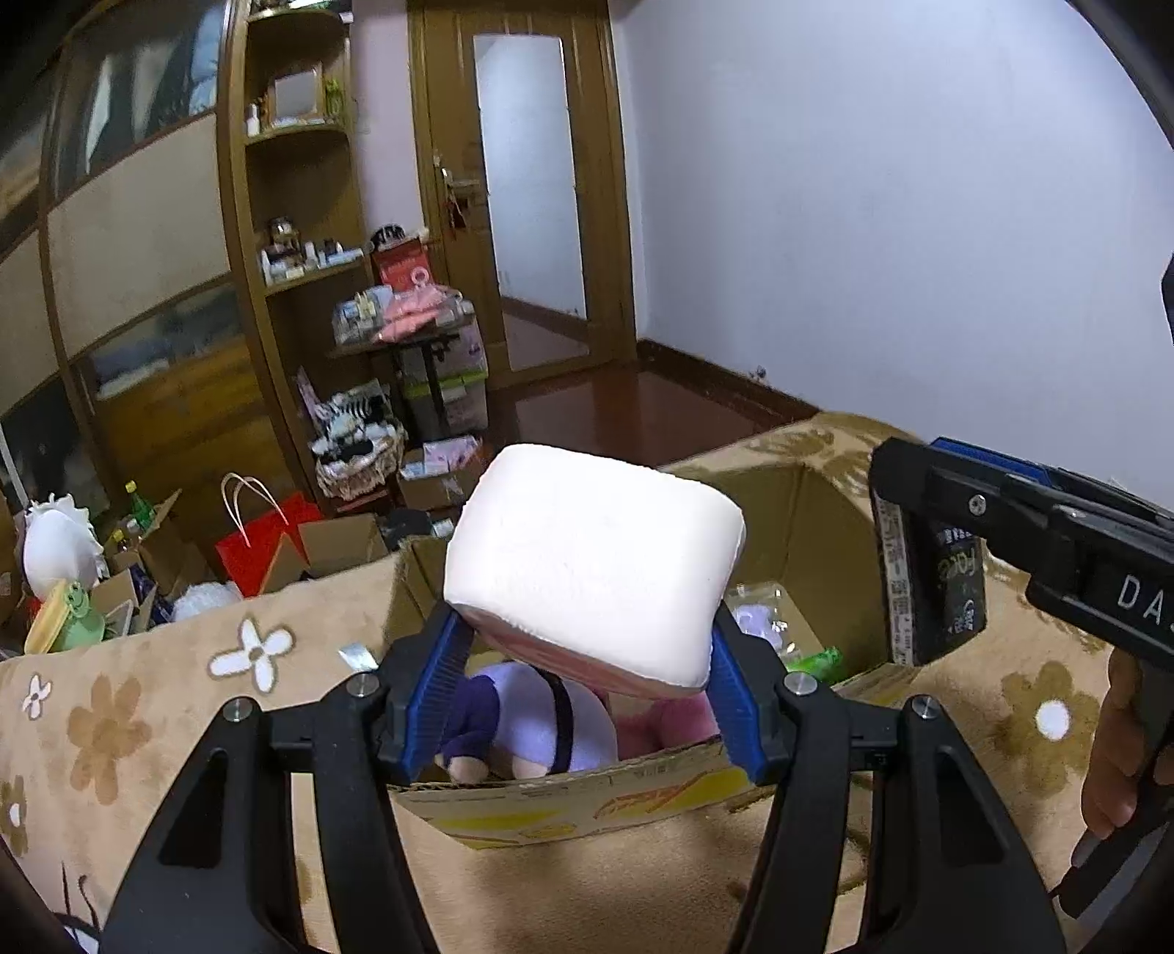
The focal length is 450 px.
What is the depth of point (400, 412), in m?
1.423
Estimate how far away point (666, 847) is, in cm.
16.8
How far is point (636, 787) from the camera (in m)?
0.138
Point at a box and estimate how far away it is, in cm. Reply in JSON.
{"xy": [797, 481], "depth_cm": 25.8}
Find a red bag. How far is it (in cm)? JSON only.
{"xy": [246, 551], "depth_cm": 65.2}
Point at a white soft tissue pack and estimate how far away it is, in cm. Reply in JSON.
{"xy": [593, 568], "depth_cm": 9.6}
